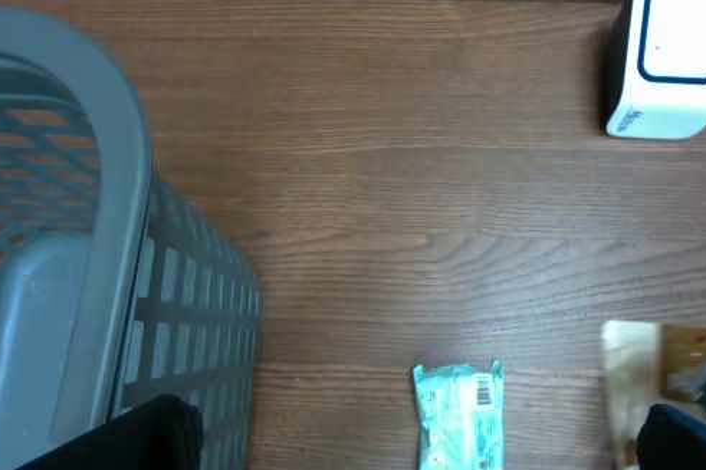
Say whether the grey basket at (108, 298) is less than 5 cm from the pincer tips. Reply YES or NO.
NO

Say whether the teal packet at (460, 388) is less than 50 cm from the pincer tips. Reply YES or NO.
YES

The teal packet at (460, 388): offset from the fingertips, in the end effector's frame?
right by 3.8 cm, then down by 19.9 cm, then forward by 23.5 cm

